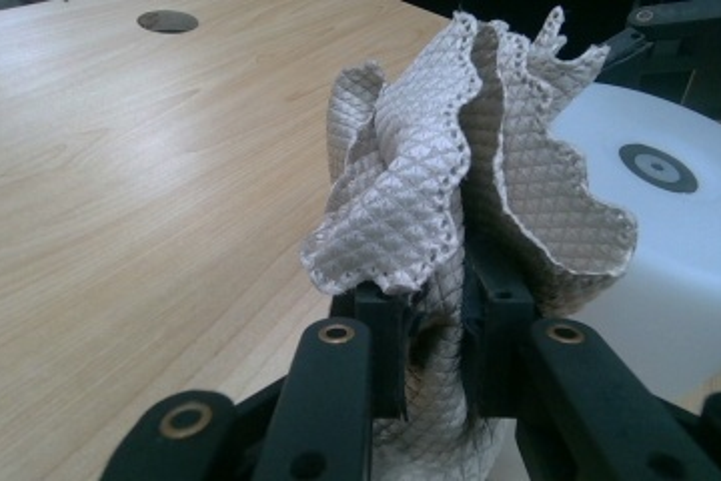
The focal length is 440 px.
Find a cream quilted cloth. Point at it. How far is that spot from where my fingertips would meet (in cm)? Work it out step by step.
Where the fingertips would meet: at (417, 269), depth ≈ 11.4 cm
Cream quilted cloth: at (449, 159), depth ≈ 7.2 cm
Forward = object depth - fingertip depth = 7.2 - 11.4 = -4.2 cm
Right of the fingertips ≈ 0.2 cm
Down from the fingertips ≈ -2.1 cm
Straight-line distance = √(forward² + right² + down²) = √((-4.2)² + 0.2² + (-2.1)²) = 4.7 cm
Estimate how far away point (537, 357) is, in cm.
6.6
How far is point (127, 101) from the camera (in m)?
0.29
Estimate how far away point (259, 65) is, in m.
0.35
